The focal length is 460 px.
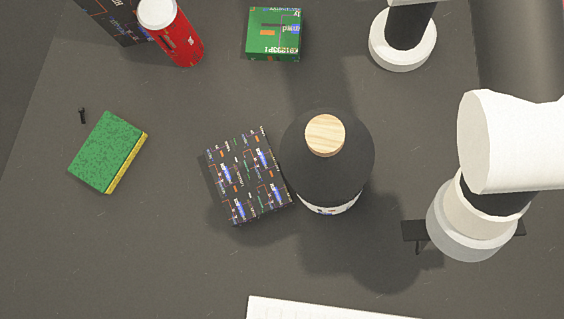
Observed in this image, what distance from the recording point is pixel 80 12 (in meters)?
0.746

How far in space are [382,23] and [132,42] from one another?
1.241 ft

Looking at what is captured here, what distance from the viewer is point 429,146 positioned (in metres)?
0.647

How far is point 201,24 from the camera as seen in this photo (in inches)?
28.30

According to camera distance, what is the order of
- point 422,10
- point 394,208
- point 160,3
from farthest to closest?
point 394,208 > point 160,3 > point 422,10

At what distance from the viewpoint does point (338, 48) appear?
0.688m

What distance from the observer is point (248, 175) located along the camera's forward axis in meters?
0.631

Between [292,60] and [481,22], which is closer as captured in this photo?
[481,22]

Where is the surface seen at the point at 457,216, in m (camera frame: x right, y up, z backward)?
(0.145, -0.047, -0.381)

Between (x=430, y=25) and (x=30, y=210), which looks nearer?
(x=430, y=25)

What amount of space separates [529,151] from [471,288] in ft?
1.279

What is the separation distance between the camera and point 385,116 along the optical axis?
0.662 meters

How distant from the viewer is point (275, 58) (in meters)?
0.683

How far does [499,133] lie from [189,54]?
0.492 meters

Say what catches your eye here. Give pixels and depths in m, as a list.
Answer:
- box [247, 177]: 0.630 m
- sponge [107, 153]: 0.672 m
- can [171, 30]: 0.594 m
- bottle [327, 159]: 0.368 m

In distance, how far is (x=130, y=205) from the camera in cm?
67.9

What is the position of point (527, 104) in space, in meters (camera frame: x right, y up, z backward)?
(0.149, 0.034, -0.281)

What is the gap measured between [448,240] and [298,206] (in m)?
0.276
